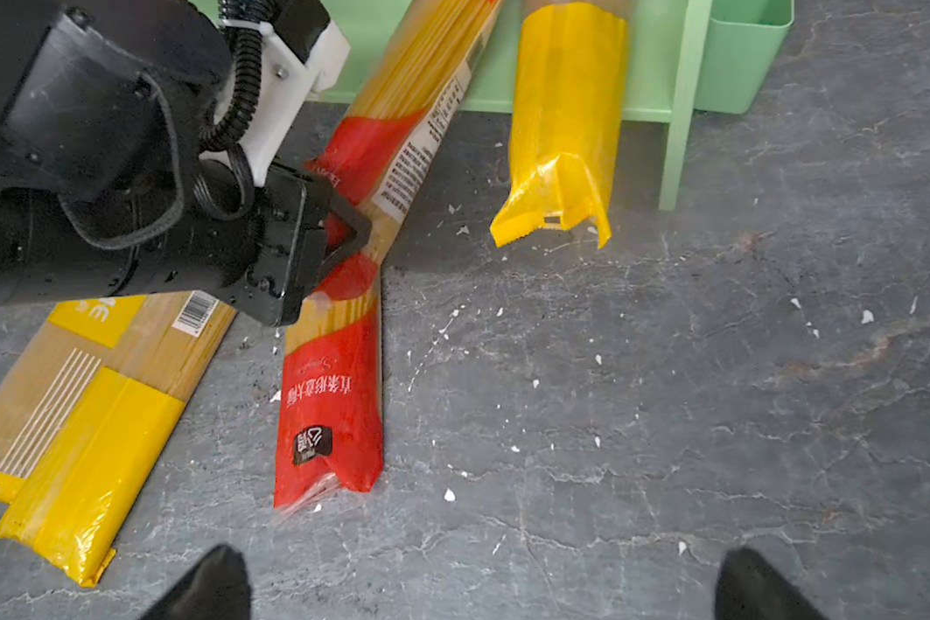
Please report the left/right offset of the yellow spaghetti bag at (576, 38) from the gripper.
5.1cm right
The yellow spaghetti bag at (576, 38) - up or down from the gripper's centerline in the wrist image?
Up
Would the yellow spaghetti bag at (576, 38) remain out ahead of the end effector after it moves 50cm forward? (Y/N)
N
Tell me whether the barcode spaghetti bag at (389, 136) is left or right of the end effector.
Left
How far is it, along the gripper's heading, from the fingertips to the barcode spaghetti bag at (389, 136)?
28.2cm
